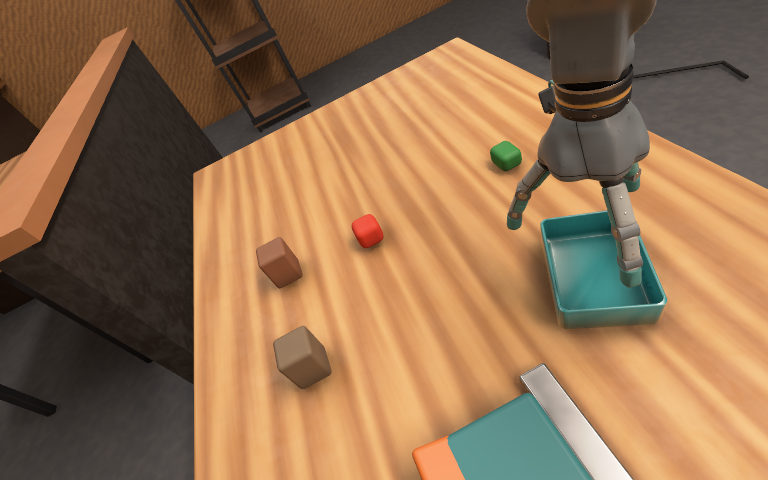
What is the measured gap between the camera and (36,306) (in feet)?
7.585

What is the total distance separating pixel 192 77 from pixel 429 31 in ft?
6.172

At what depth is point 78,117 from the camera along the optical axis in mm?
1105

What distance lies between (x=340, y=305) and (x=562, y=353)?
322 mm

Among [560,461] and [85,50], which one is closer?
[560,461]

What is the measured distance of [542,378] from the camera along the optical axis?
0.440m

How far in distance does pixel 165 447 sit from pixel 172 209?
2.811 feet

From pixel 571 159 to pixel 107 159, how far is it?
4.251 feet

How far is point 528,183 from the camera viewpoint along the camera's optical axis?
1.410ft

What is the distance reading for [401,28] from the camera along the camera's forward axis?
3332 mm

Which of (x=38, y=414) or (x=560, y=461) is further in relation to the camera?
(x=38, y=414)

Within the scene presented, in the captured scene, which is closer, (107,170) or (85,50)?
(107,170)

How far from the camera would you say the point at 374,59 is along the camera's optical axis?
308.7 cm

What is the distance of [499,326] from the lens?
1.683ft

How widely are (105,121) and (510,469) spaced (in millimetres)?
1496

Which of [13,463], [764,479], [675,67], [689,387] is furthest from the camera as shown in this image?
[675,67]

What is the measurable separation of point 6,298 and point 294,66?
249.6 centimetres

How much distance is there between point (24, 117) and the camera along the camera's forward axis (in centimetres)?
275.1

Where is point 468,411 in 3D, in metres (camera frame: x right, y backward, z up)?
(0.098, -0.457, -0.199)

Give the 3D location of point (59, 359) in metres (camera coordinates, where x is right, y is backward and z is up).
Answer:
(-1.590, -1.927, -0.586)

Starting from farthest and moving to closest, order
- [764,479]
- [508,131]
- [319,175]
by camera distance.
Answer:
[319,175], [508,131], [764,479]

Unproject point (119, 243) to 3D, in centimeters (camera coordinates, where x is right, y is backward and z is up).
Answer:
(-68.6, -101.9, -0.9)

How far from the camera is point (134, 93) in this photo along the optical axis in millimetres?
1636
